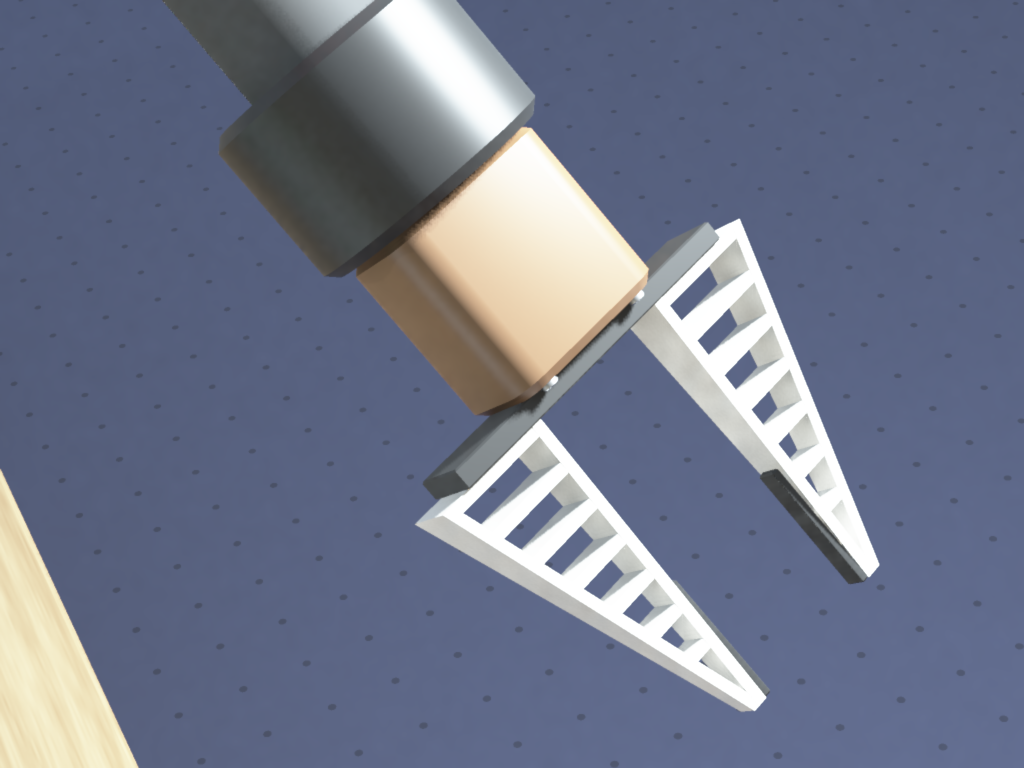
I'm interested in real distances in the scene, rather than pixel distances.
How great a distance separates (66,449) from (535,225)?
137.2cm

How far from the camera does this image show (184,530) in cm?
173.1

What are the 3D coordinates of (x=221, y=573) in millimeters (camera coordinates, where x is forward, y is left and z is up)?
(1687, 233, -152)

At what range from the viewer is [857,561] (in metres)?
0.554

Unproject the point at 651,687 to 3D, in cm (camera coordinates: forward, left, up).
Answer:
(154.9, -10.3, -22.3)

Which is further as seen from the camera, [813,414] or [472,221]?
[813,414]

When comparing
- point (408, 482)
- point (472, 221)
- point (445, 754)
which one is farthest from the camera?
point (408, 482)

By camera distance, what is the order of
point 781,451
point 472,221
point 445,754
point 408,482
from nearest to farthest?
point 472,221 → point 781,451 → point 445,754 → point 408,482

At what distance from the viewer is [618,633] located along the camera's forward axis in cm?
52.6

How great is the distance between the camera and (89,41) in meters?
2.399

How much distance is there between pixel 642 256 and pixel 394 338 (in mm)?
250

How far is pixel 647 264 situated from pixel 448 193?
0.261ft

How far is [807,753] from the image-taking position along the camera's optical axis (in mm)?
1487

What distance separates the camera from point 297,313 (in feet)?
6.407

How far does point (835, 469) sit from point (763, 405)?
1240 millimetres

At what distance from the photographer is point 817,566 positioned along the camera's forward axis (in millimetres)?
1632

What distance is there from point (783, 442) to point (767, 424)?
1202 mm

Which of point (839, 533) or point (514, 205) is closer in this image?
point (514, 205)

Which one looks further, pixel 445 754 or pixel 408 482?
pixel 408 482

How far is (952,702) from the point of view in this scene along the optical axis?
4.959 ft

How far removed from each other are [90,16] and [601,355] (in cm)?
203.1

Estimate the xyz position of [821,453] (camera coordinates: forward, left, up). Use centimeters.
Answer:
(55.4, -8.1, -1.8)

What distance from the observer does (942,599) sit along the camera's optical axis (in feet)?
5.223
